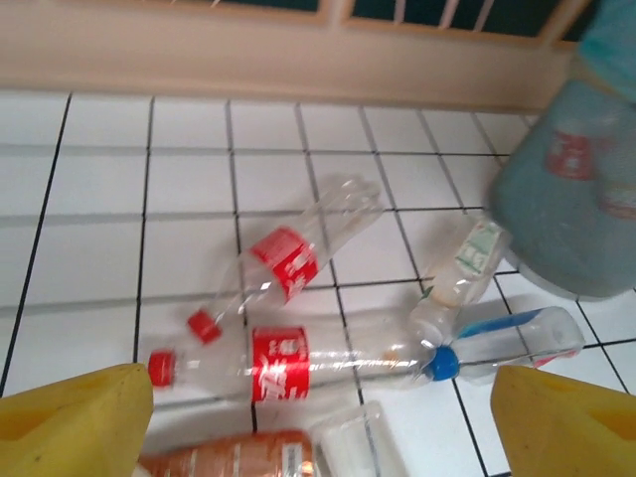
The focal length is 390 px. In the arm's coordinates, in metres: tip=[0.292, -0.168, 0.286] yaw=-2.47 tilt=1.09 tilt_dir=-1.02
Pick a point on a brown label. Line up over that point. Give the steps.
Brown label: at (261, 454)
Going straight down, the gripper lands at: (250, 469)
Error right in the picture ≈ 0.006 m
Error up in the picture ≈ 0.009 m
Picture right, in the arm's axes = (cos(yaw), sin(yaw)) = (cos(-2.47), sin(-2.47)) = (-0.783, -0.622)
Picture up, in the arm's axes = (-sin(yaw), cos(yaw)) = (0.622, -0.783)
Move = error right × picture right + error up × picture up = 0.006 × (-0.783, -0.622) + 0.009 × (0.622, -0.783) = (0.001, -0.011) m
Target = tip + move = (0.292, -0.168) + (0.001, -0.011) = (0.293, -0.179) m
Distance to move = √(0.001² + (-0.011)²) = 0.011 m
Already lined up (within 0.02 m)? 0.011 < 0.02, so yes
